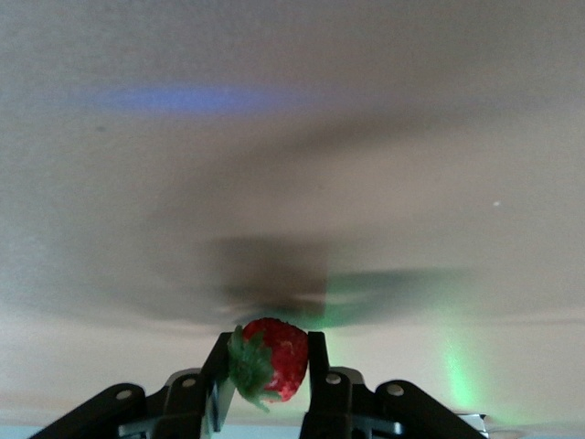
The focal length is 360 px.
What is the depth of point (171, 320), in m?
0.16
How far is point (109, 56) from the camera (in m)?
0.06
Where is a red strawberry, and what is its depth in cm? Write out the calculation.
Pixel: (269, 351)
Edges: (229, 364), (306, 364)
Span in the image = 306 − 229 = 77 px
Real span ≈ 2.9 cm
Depth = focal length × real span / span in the image = 360 × 2.9 / 77 = 13.6 cm
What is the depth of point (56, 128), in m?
0.07
